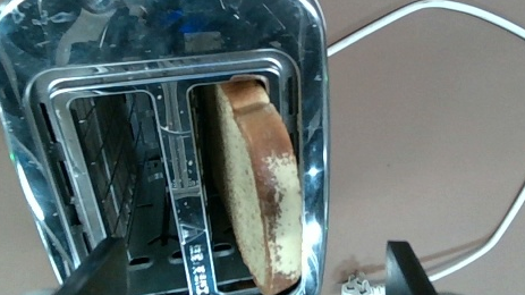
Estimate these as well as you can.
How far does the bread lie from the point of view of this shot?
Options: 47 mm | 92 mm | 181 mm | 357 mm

181 mm

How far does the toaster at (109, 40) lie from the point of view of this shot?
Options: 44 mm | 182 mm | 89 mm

182 mm

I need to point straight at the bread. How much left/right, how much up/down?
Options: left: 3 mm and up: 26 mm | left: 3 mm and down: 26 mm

left: 3 mm and up: 26 mm

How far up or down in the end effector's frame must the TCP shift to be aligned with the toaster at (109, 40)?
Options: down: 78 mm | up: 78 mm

up: 78 mm

